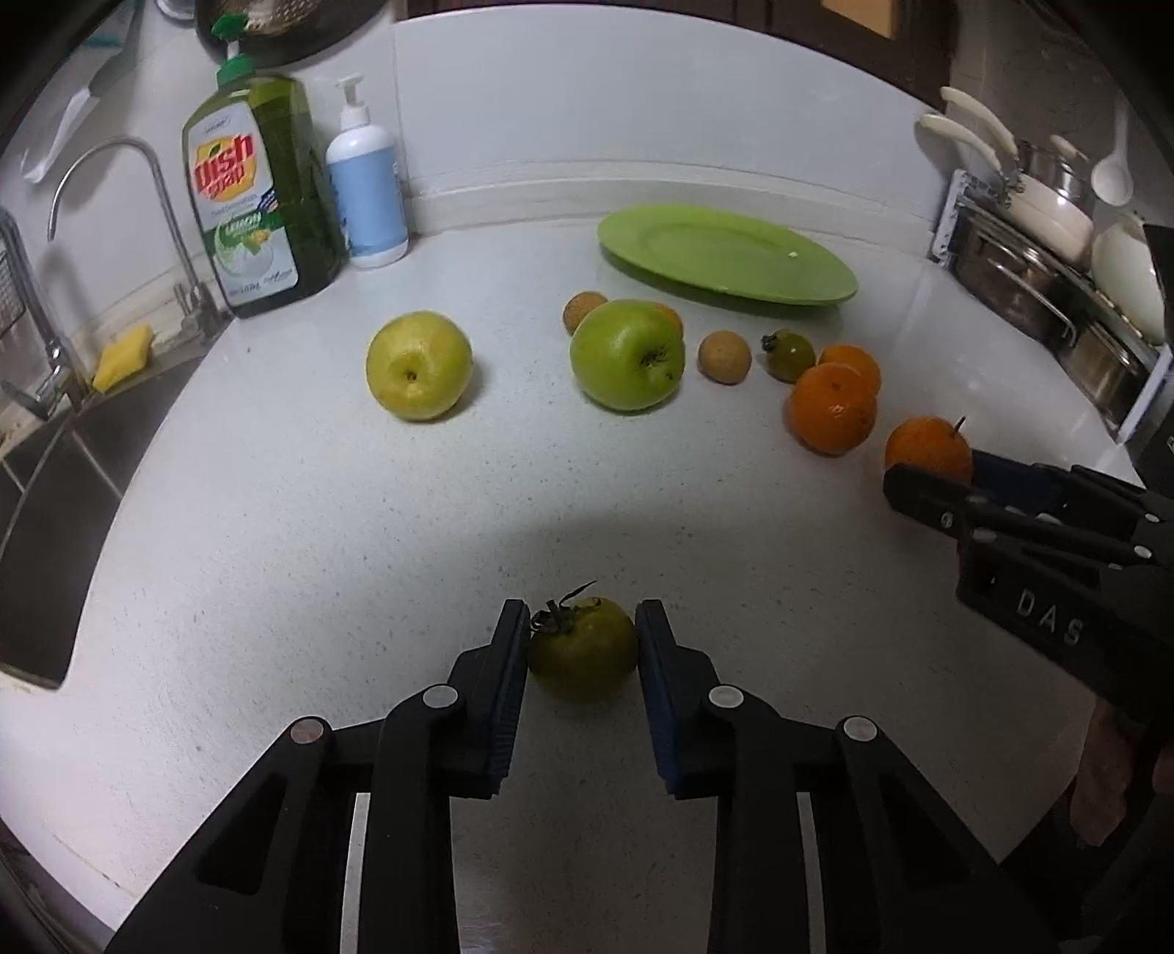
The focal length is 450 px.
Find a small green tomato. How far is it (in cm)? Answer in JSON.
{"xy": [584, 650], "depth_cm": 10.2}
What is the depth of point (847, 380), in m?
0.170
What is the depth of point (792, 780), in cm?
5.2
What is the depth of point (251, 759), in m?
0.103
